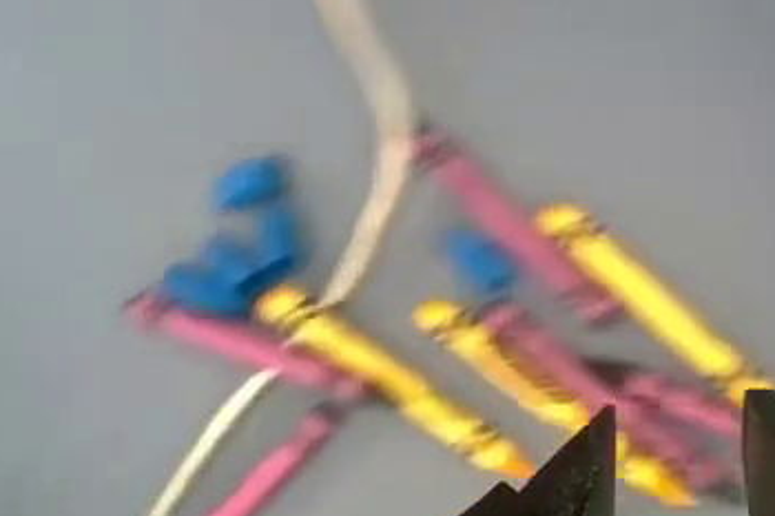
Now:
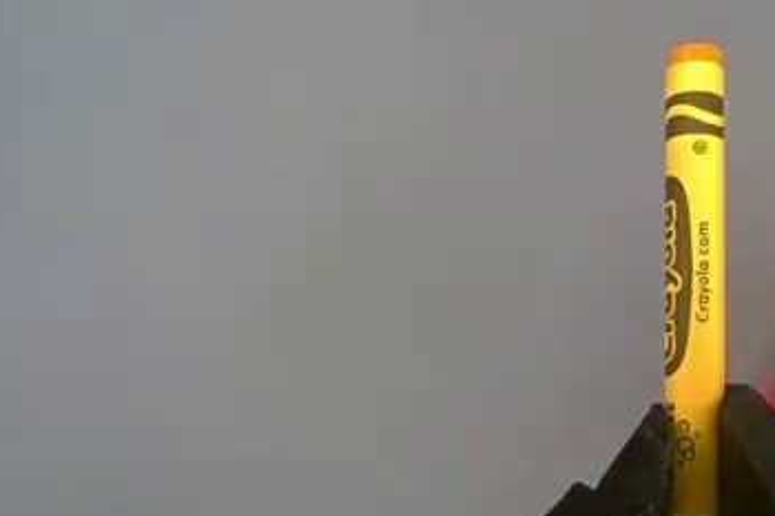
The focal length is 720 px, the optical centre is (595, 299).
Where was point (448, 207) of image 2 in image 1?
out of view
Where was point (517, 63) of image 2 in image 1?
out of view
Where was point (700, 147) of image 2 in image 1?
moved
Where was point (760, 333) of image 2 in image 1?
out of view
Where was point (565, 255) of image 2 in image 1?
out of view
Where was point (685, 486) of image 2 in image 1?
on the gripper
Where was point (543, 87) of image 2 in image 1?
out of view
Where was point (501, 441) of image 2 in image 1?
out of view
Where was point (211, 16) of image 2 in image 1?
out of view
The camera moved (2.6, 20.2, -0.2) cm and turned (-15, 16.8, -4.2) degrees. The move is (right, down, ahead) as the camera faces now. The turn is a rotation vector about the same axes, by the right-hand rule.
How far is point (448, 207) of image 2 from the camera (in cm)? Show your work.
Match in image 1: out of view, so can't triangulate
Depth ≈ 23.6 cm
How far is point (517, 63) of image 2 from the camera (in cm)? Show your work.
Match in image 1: out of view, so can't triangulate
Depth ≈ 23.6 cm
